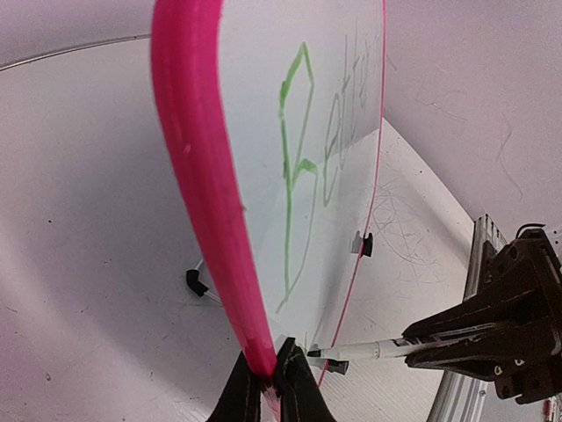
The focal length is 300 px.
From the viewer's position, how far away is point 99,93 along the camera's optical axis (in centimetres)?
31.9

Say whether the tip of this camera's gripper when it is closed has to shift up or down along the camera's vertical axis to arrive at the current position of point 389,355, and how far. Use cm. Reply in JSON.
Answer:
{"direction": "down", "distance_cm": 2.4}

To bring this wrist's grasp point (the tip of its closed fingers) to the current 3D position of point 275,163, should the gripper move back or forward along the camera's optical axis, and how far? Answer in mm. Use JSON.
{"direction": "back", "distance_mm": 33}

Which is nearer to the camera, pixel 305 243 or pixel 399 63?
pixel 305 243

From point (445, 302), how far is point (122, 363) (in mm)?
453

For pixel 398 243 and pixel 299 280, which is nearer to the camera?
pixel 299 280

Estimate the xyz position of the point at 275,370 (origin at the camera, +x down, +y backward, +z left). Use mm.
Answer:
(47, -77, -1)

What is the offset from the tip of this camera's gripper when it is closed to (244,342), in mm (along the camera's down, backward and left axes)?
(-18, 25, 8)

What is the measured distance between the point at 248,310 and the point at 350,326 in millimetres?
286

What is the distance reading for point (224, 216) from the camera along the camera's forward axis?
46 millimetres

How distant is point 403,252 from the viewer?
0.423 m

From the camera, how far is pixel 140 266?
0.241 meters

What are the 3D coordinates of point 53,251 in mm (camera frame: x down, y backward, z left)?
(39, -206, 189)

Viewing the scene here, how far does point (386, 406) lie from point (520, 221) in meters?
0.611

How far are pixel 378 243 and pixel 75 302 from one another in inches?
14.73

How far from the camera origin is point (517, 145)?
521 millimetres

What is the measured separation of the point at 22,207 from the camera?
0.680 feet

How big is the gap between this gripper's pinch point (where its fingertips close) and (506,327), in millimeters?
124

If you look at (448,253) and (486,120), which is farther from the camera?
(486,120)

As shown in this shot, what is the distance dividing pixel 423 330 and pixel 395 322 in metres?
0.236

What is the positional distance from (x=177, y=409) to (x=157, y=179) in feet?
0.722

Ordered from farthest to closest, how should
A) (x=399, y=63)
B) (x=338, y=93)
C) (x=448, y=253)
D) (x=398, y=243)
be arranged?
1. (x=399, y=63)
2. (x=448, y=253)
3. (x=398, y=243)
4. (x=338, y=93)

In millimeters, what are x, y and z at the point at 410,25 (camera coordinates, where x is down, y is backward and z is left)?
(-426, -568, -324)

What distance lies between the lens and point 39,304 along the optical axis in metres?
0.178

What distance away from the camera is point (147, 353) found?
8.03 inches

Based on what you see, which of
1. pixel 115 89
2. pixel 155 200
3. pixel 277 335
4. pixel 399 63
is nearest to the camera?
pixel 277 335

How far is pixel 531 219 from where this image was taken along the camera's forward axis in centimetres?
55.5
